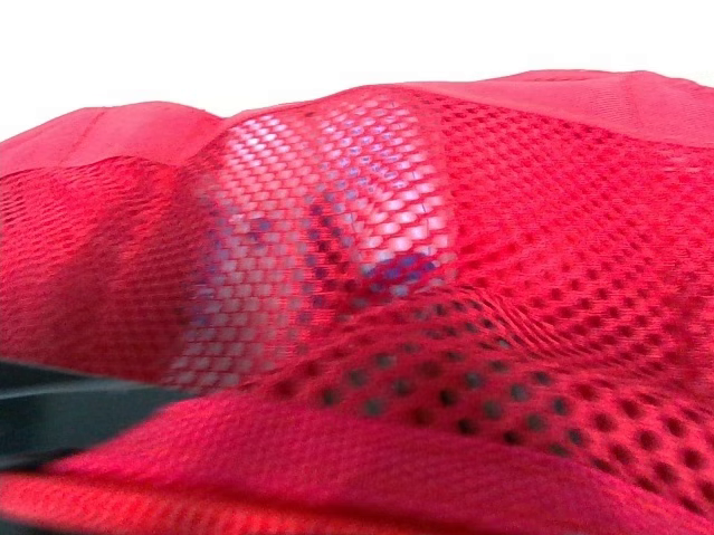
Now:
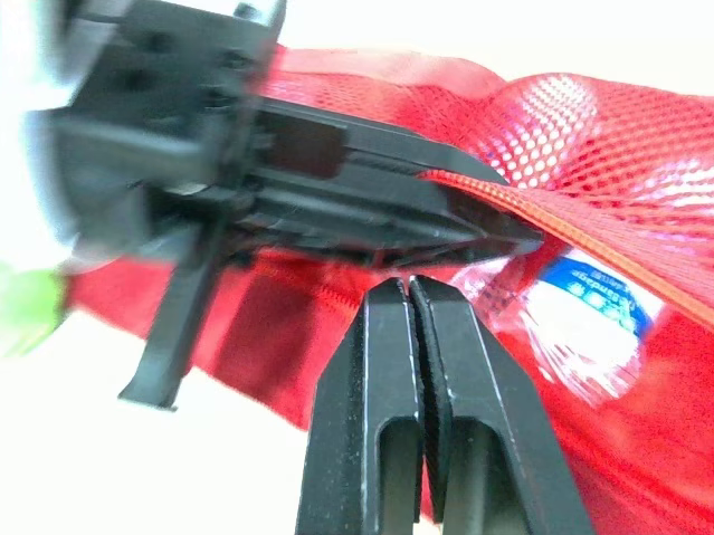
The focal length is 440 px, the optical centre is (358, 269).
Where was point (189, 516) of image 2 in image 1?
out of view
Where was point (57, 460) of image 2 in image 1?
out of view
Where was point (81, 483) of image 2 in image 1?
out of view
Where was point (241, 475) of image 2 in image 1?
out of view
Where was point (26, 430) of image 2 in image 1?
out of view
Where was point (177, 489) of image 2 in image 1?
out of view
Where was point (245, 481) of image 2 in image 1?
out of view
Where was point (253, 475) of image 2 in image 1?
out of view
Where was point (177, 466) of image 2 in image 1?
out of view
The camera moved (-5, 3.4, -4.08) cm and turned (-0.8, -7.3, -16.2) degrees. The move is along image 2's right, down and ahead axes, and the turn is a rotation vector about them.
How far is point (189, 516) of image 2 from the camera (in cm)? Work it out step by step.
Match in image 1: out of view, so can't triangulate
Depth by eye ≈ 15.5 cm
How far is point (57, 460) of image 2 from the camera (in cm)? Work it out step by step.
Match in image 1: out of view, so can't triangulate
Depth by eye ≈ 17.8 cm
